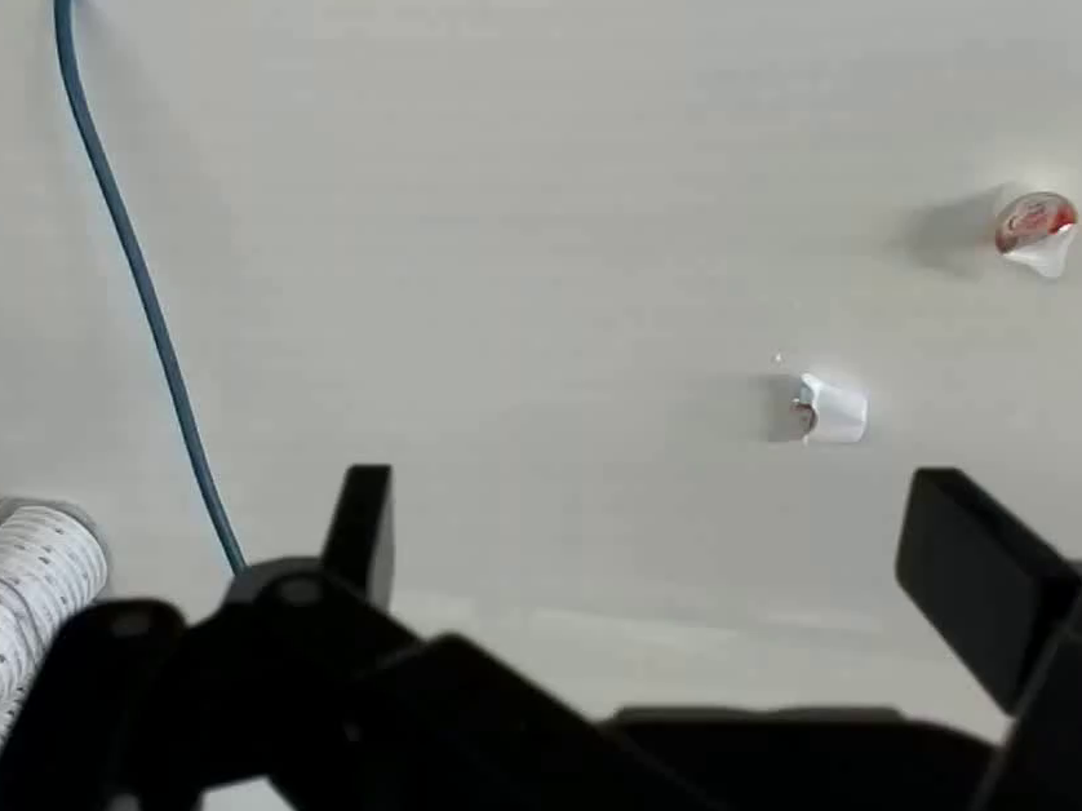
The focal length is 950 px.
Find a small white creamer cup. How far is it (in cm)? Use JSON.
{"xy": [837, 413], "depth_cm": 52.9}
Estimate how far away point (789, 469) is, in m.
0.58
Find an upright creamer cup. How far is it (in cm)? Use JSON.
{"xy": [1037, 221], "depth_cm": 44.1}
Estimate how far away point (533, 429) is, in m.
0.61
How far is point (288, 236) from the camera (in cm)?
57.7
